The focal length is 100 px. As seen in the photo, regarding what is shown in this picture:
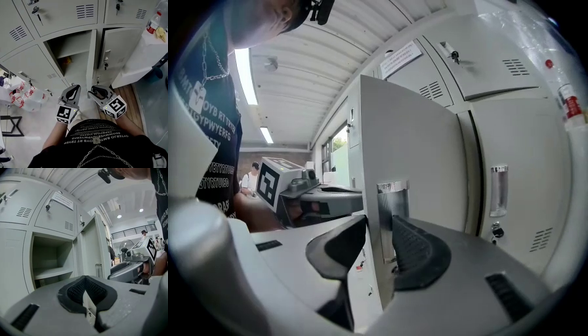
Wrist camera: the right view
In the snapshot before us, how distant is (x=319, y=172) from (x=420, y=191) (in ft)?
14.44

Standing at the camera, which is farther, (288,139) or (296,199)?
(288,139)

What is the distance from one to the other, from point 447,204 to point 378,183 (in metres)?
0.13

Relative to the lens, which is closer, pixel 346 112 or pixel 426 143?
pixel 426 143

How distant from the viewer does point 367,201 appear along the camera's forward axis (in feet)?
0.30

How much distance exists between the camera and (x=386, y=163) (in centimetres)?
10.2

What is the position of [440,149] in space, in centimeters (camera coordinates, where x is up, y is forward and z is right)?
(2.7, 13.5, 9.4)

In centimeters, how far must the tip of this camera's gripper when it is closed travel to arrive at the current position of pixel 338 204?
5.9

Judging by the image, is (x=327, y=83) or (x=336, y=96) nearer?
(x=327, y=83)

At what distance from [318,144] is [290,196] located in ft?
14.75

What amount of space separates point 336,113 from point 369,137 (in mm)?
2418

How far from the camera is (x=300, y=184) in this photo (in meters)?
0.14

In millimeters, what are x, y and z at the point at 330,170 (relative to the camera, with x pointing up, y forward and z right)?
(-117, 3115, -1609)

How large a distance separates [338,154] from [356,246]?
2.88 meters

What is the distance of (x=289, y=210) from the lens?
0.11 meters

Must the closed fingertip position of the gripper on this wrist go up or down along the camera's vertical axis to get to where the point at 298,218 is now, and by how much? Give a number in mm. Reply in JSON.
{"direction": "down", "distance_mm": 28}

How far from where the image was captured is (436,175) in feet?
0.42

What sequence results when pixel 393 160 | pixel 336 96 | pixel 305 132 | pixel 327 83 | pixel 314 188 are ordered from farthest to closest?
pixel 305 132, pixel 336 96, pixel 327 83, pixel 314 188, pixel 393 160

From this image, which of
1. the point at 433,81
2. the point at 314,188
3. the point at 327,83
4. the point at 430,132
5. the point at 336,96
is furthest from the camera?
the point at 336,96

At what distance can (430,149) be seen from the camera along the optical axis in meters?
0.12

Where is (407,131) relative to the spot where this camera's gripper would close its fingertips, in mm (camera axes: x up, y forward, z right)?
(96, 6, 42)

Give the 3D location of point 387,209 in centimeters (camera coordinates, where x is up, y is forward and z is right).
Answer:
(-4.4, 9.8, 0.9)

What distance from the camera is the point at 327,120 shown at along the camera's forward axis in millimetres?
2348

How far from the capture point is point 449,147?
0.15 m

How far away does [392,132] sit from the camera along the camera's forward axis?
10.6cm

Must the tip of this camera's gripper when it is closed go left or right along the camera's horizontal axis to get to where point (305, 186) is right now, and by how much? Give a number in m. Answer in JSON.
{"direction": "left", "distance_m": 0.121}

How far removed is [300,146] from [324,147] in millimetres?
1457
